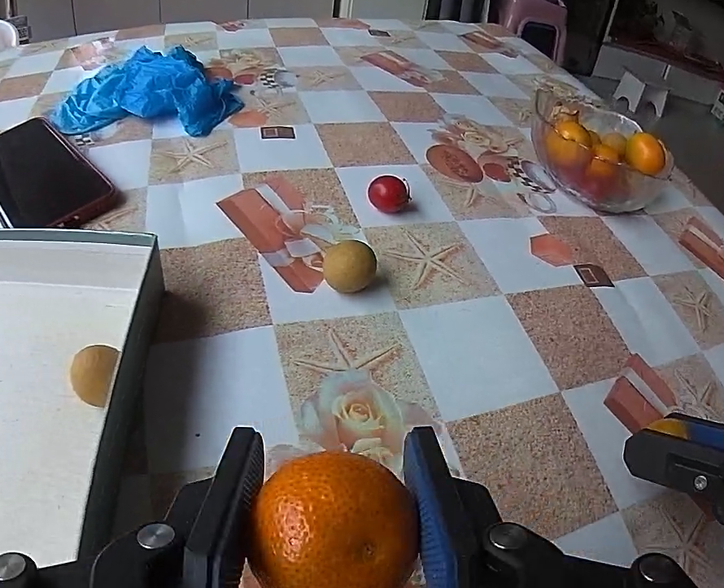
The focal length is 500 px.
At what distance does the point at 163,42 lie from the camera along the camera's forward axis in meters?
0.50

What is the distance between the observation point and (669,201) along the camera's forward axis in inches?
15.25

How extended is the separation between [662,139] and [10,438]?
8.370ft

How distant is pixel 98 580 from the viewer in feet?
0.20

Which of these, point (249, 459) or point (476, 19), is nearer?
point (249, 459)

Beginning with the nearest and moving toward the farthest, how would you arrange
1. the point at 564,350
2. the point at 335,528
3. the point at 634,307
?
the point at 335,528 → the point at 564,350 → the point at 634,307

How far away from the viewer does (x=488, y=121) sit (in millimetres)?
435

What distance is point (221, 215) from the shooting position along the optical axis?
0.29 m

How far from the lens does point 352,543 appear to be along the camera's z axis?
8.4 cm

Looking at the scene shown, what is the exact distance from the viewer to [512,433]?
0.21 meters

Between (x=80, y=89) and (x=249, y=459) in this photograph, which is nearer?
(x=249, y=459)

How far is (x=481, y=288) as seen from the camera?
276mm

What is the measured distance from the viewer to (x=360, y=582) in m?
0.08

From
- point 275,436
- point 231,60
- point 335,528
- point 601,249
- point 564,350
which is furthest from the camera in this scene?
point 231,60

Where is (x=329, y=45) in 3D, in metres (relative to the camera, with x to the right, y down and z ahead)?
(-0.034, -0.285, 0.526)

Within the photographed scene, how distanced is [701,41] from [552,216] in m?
3.12

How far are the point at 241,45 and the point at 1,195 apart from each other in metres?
0.33

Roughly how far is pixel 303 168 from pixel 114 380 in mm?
214

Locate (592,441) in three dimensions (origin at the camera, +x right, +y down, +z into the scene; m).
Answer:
(0.111, 0.069, 0.214)

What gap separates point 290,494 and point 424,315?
17.5 centimetres

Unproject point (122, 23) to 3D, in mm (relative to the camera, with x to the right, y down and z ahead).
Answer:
(-754, -883, 1311)

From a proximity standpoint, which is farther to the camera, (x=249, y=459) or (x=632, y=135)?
(x=632, y=135)

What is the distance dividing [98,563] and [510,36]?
30.35 inches
